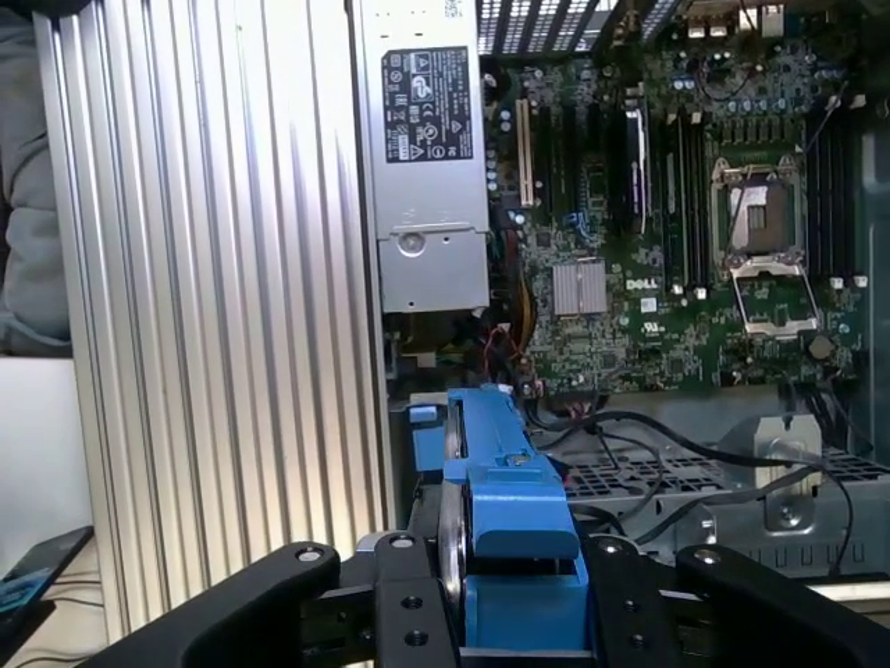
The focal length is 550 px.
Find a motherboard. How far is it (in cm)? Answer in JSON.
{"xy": [672, 181], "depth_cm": 44.6}
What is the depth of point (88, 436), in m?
0.497
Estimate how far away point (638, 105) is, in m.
0.389
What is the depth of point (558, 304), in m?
0.460
